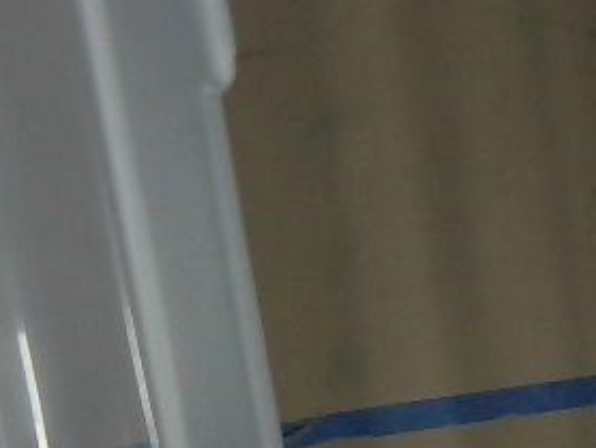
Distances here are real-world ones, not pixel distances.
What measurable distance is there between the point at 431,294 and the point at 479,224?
2.7 centimetres

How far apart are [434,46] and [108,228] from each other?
11.5cm

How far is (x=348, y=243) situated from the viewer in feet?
1.03

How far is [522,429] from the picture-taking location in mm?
317

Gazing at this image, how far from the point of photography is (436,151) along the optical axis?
312mm

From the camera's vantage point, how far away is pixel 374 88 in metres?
0.31

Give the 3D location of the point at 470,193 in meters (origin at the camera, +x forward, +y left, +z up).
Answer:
(0.313, -0.055, 0.010)

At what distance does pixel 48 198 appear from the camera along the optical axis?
12.31 inches

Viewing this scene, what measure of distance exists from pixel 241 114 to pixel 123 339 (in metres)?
0.08

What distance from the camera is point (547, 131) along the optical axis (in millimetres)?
311

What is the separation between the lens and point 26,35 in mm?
310

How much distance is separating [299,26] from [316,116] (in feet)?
0.09

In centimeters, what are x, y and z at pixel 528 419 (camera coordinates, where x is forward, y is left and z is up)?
(31.7, -7.5, -6.4)

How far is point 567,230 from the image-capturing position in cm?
31.3

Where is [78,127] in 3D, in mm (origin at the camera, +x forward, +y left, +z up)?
(312, 65, 29)

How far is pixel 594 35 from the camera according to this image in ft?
1.02

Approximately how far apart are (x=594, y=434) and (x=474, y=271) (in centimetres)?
6.9

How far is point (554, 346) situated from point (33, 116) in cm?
17.6
